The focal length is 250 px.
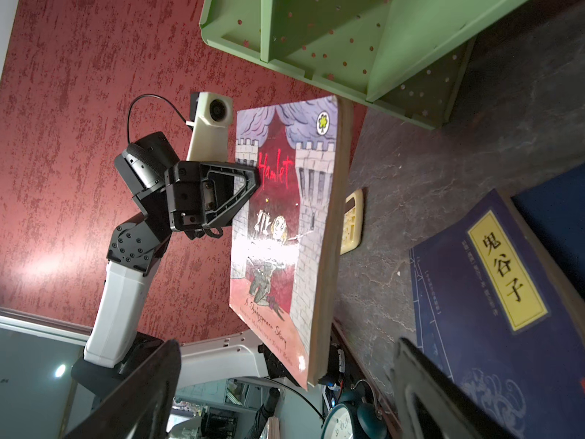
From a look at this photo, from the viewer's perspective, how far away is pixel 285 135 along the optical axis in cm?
18.6

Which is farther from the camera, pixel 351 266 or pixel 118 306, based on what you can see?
pixel 351 266

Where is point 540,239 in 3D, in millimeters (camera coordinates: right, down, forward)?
(194, 15, 200)

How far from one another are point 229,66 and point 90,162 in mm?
452

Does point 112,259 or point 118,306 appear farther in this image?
point 118,306

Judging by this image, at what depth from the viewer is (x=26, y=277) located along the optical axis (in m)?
0.64

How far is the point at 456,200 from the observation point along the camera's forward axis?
0.31 meters

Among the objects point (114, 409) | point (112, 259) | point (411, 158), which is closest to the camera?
point (114, 409)

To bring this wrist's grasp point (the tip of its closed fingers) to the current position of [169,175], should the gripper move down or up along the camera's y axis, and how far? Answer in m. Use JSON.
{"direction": "up", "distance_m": 0.092}

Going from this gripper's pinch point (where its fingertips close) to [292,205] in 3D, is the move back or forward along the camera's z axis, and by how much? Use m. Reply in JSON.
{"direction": "forward", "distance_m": 0.090}

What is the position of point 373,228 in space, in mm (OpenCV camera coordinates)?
(157, 15, 489)

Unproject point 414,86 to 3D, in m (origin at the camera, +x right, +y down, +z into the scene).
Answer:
(0.175, -0.178, 0.358)

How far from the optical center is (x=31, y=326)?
0.63 meters

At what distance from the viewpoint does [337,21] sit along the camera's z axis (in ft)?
1.12

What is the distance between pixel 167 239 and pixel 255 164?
0.20 meters

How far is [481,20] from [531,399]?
234mm

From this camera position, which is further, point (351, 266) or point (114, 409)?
point (351, 266)

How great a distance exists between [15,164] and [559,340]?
101.9cm

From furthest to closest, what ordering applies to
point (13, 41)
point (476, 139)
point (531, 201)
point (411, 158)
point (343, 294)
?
point (13, 41)
point (343, 294)
point (411, 158)
point (476, 139)
point (531, 201)

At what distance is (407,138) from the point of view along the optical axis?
0.46m

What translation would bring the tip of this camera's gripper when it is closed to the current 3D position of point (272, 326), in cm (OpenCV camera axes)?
(-1.5, 3.9, 12.3)

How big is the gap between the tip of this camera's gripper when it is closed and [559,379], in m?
0.17

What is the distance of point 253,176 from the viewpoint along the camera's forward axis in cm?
21.8

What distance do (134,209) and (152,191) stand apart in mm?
435

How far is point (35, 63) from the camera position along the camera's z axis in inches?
23.42

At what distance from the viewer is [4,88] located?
59.0cm

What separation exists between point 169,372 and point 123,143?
29.24 inches
